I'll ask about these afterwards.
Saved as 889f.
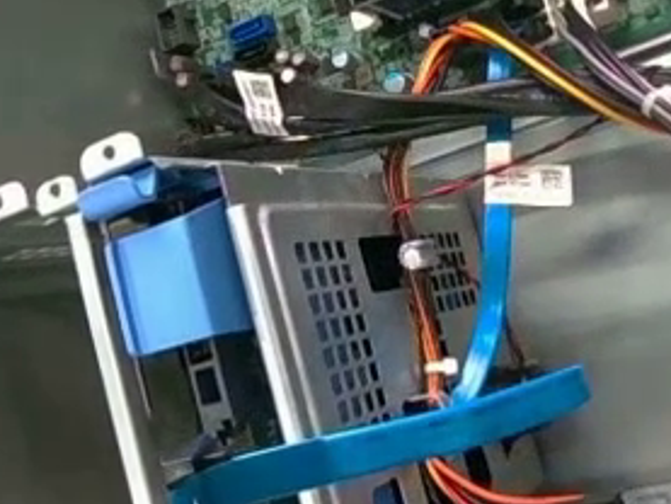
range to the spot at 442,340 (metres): 0.28
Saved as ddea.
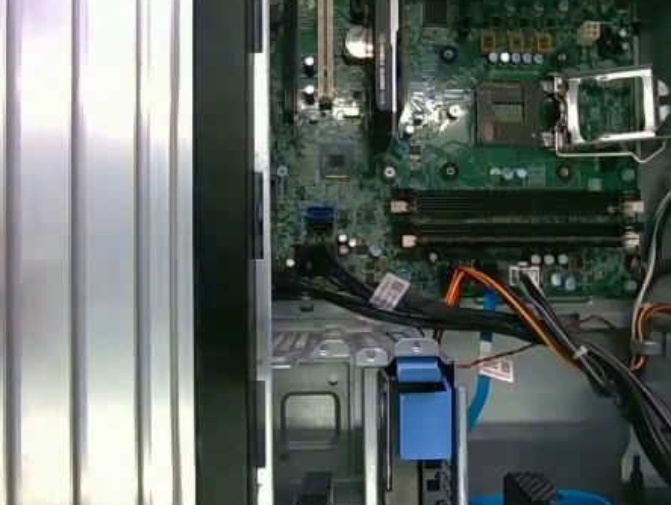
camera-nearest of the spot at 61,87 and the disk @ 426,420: disk @ 426,420
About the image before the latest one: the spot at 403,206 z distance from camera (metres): 0.27
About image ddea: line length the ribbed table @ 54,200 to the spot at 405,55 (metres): 0.24
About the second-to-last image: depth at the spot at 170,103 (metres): 0.37
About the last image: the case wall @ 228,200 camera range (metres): 0.22
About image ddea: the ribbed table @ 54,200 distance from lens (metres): 0.40
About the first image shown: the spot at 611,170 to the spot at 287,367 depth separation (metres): 0.11
